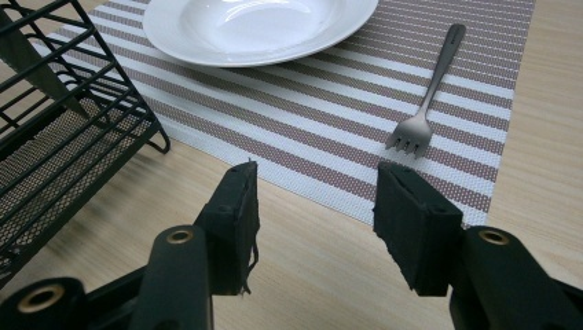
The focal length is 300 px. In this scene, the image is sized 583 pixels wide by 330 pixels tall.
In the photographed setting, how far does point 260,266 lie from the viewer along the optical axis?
0.159 m

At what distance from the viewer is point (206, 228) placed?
2.81 inches

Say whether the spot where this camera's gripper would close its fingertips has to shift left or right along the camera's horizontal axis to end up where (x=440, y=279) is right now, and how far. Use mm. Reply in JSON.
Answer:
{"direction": "right", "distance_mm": 28}

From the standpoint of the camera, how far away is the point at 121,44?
307 mm

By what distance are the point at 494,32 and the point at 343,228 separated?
238 mm

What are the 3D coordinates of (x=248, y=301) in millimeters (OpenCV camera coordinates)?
(-21, 69, 149)

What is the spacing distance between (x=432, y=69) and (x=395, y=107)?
0.057m

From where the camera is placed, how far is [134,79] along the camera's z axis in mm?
270

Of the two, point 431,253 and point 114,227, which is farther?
point 114,227

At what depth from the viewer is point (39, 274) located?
6.59 inches

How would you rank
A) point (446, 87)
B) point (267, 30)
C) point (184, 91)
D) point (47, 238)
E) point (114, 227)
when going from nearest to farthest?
1. point (47, 238)
2. point (114, 227)
3. point (446, 87)
4. point (184, 91)
5. point (267, 30)

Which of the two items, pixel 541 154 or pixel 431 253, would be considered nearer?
pixel 431 253

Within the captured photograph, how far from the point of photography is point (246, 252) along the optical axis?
0.264ft

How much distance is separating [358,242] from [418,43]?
19.8 cm

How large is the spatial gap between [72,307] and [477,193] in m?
0.191

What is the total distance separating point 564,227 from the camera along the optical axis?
0.516 ft

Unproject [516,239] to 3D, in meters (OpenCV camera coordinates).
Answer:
(0.049, 0.016, 0.064)

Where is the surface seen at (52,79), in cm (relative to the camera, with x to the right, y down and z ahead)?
(-14.5, -5.2, 18.1)

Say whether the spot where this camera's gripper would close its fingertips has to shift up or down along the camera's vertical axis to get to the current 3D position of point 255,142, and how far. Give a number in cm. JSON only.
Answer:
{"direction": "up", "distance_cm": 2.2}

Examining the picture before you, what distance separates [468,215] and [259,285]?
121 millimetres

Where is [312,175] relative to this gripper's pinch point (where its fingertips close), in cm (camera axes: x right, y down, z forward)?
(0.5, 0.0, 7.8)

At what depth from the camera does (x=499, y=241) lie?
0.065 meters

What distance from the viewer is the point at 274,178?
19.2 centimetres

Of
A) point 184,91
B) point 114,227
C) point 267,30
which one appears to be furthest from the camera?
point 267,30

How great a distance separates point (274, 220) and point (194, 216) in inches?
1.93

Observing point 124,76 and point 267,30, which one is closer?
point 124,76

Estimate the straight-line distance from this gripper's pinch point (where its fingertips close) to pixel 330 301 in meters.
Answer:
0.070
